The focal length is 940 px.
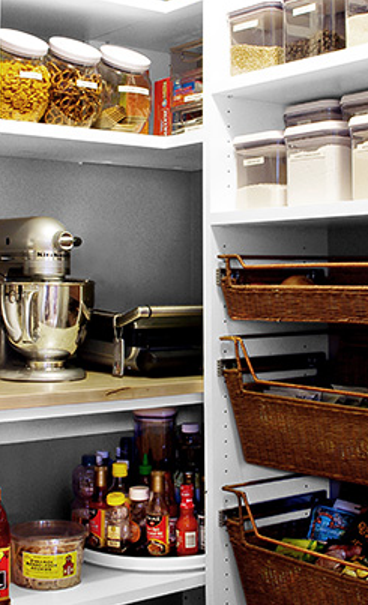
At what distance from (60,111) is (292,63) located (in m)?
0.56

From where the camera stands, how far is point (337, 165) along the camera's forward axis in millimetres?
1939

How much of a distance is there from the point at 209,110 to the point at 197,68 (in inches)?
11.1

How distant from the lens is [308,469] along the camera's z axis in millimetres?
2043

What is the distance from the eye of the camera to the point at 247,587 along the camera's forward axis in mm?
2215

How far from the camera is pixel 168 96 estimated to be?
241cm

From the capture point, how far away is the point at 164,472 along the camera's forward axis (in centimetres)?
233

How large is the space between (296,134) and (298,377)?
64 centimetres

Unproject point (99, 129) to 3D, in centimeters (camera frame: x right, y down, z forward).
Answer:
(-21, -43, 231)

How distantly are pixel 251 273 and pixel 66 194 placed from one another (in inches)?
26.0

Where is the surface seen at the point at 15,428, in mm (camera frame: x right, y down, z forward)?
(-389, 290, 2180)

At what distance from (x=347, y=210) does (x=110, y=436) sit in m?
1.18

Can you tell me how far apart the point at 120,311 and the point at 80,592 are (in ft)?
2.86

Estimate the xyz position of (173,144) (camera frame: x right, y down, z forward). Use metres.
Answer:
(-0.03, -0.39, 2.33)

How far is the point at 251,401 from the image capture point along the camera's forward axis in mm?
2157

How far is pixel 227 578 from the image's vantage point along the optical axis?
224 centimetres

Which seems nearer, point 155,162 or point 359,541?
point 359,541

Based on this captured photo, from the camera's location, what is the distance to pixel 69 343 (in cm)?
229

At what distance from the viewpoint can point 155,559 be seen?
225cm

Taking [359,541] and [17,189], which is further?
[17,189]
